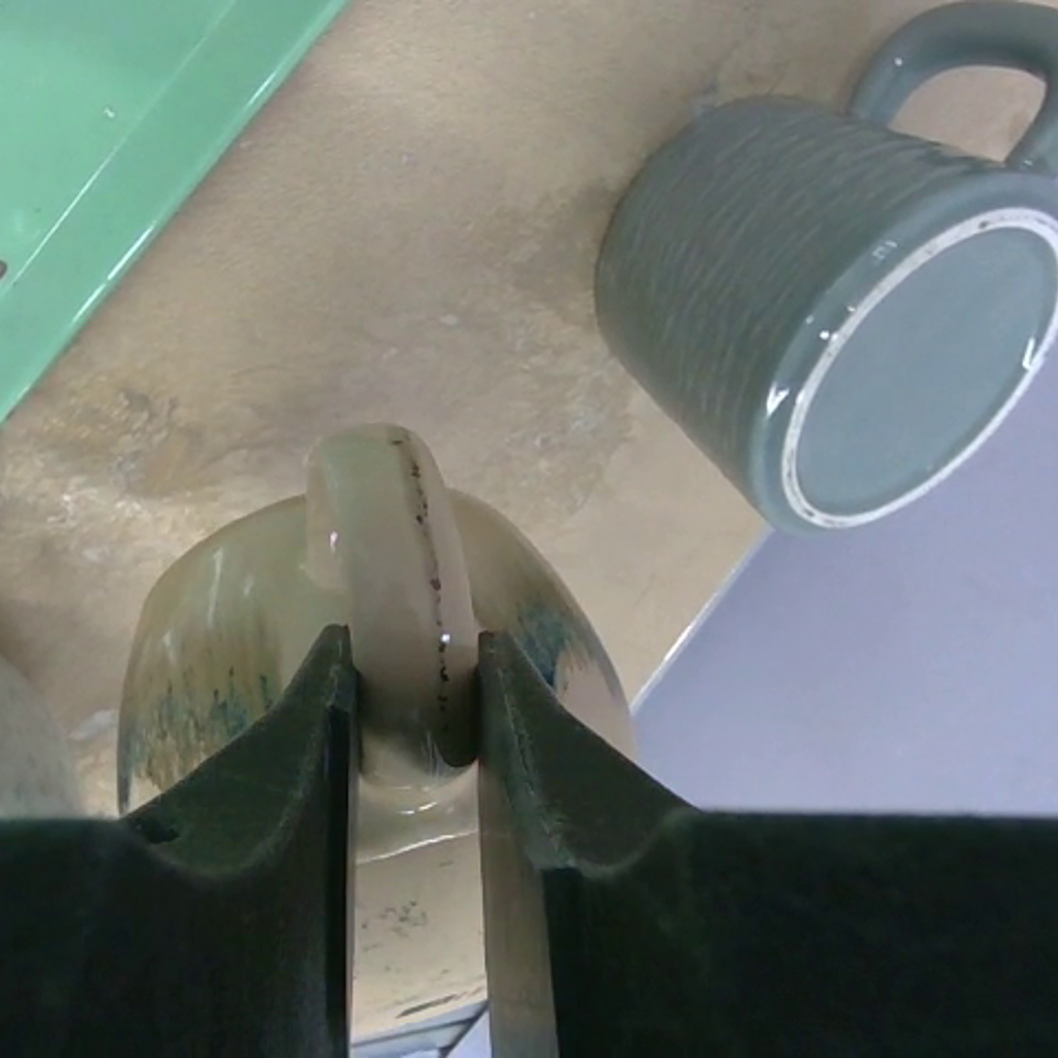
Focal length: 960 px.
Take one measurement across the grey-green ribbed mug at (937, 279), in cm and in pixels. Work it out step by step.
True size ≈ 10.4 cm
Opposite edges: (768, 97), (1030, 379)
Size in the image = √((1030 − 768)² + (379 − 97)²) = 385 px
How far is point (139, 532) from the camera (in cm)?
26.9
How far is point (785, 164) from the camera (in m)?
0.233
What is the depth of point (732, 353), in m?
0.229
